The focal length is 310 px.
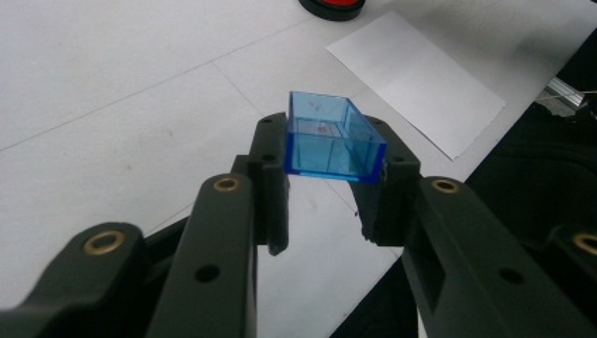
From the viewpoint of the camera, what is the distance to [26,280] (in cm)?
14.8

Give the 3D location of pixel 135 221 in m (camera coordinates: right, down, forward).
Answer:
(-0.092, 0.030, 0.171)

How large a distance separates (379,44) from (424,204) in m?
0.255

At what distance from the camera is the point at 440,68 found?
29.2 cm

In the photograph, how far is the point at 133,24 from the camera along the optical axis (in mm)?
243

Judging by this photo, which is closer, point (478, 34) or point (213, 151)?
point (213, 151)

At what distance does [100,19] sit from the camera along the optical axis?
0.783 feet

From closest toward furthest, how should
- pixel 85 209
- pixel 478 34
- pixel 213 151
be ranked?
1. pixel 85 209
2. pixel 213 151
3. pixel 478 34

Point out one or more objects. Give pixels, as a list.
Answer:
- blue cap (331, 138)

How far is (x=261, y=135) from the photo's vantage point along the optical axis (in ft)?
0.328

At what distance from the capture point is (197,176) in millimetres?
192

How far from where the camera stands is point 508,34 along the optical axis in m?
0.347

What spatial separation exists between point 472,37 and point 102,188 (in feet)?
1.225

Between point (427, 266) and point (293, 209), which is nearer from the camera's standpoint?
point (427, 266)

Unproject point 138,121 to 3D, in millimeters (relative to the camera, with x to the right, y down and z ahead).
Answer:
(-106, -32, 202)

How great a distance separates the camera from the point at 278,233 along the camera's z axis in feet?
0.292

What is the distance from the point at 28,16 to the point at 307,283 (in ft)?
0.908
